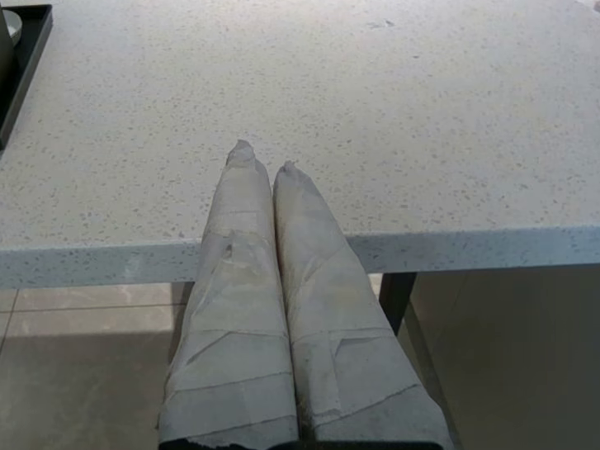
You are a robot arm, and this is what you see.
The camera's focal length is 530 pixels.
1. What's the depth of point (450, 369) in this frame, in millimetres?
1085
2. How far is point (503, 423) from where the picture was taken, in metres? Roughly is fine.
0.92
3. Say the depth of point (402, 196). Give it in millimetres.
348
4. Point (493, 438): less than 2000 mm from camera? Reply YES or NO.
YES
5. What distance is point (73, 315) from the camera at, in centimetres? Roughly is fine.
125
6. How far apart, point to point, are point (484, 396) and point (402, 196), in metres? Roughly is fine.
0.74
